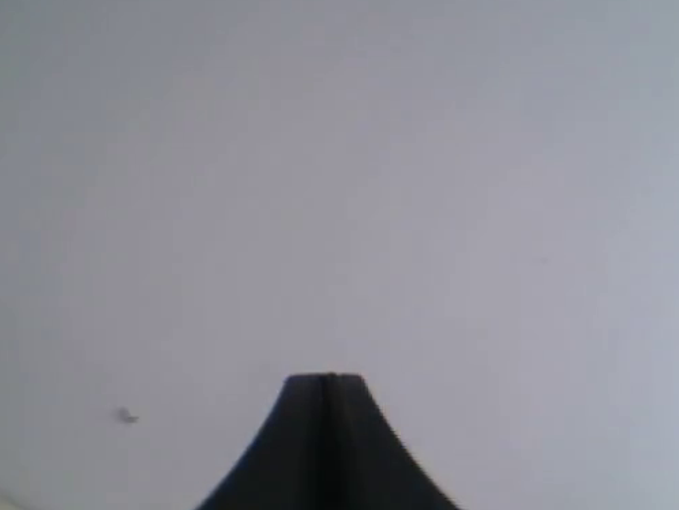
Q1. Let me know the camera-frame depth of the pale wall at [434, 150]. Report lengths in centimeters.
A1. Somewhere near 68.5 centimeters.

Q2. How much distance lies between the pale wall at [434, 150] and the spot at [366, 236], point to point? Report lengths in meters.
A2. ~0.112 meters

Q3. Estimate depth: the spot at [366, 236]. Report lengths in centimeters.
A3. It's 69.4 centimeters away.

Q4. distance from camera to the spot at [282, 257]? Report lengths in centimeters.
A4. About 67.6 centimeters from the camera.

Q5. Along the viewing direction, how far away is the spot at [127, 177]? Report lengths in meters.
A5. About 0.613 meters from the camera.

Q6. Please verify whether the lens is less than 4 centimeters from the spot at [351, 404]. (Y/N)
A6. N.

